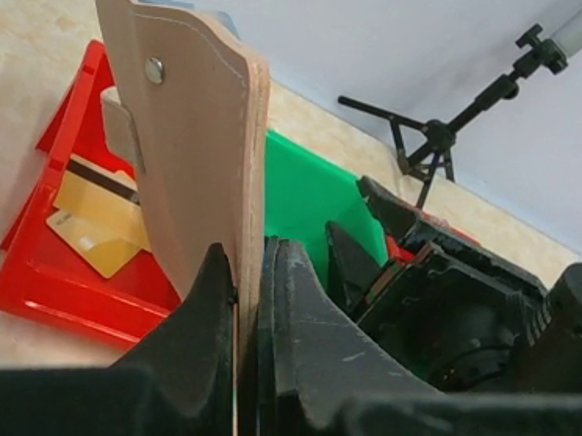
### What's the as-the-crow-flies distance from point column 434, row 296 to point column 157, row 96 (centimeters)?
Around 24cm.

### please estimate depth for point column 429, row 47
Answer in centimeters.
Around 72cm.

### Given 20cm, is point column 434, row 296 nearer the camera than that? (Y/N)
N.

